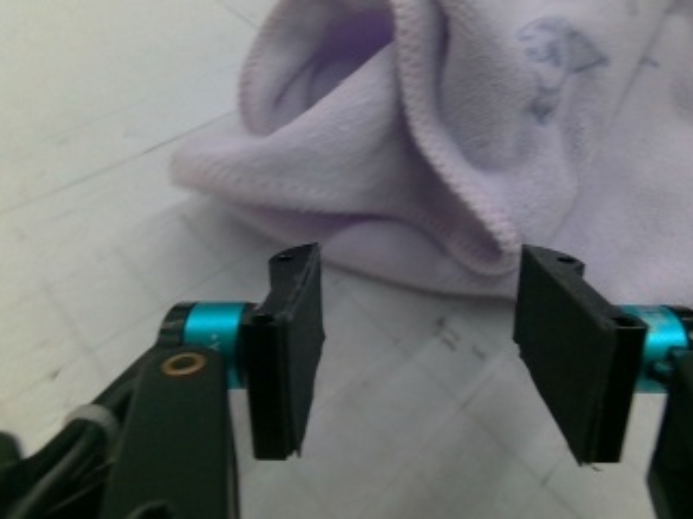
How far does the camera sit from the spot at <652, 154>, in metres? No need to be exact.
Approximately 0.13 metres
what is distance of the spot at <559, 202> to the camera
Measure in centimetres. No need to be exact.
Approximately 10 centimetres
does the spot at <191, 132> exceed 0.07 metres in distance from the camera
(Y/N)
Y
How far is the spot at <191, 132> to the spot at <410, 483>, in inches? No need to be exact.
Approximately 5 inches
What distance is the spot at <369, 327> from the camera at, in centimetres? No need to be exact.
Approximately 13 centimetres
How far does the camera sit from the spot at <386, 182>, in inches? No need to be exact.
Approximately 5 inches
